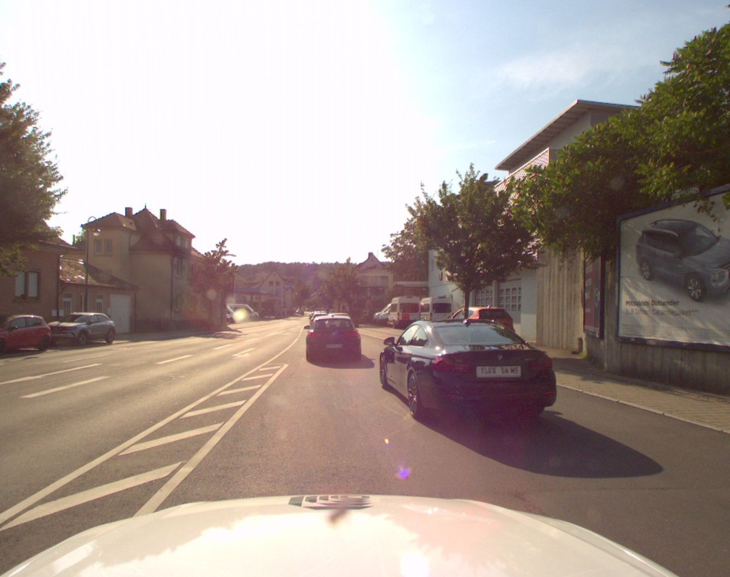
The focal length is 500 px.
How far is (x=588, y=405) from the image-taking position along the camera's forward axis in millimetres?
8080

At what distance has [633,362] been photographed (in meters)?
11.1

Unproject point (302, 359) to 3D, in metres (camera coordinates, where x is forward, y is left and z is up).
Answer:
(16.33, 2.17, -2.35)

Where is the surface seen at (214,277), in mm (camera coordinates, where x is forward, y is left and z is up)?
(40380, 12673, 838)

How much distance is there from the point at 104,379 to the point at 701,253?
41.1 ft

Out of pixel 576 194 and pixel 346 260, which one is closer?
pixel 576 194

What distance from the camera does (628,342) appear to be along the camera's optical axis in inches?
445

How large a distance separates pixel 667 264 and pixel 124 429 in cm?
1007

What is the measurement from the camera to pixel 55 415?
23.1 feet

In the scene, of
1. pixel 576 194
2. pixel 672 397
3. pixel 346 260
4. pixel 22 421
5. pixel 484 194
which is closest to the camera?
pixel 22 421

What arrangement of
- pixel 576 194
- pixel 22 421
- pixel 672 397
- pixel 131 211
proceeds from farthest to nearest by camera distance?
pixel 131 211, pixel 576 194, pixel 672 397, pixel 22 421

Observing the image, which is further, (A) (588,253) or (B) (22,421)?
(A) (588,253)

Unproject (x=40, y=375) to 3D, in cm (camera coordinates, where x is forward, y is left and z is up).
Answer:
(1184, 829, -218)

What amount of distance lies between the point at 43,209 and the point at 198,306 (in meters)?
29.1

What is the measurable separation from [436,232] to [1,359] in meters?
16.4

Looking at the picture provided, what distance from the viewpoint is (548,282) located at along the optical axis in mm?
21879

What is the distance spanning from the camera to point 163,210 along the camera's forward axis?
149 feet

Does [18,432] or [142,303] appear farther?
[142,303]

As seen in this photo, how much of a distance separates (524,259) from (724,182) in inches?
386

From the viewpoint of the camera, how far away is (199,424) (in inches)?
253

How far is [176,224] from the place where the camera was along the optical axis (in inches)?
1761

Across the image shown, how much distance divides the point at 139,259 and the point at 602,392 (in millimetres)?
38418

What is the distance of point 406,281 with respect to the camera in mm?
56885
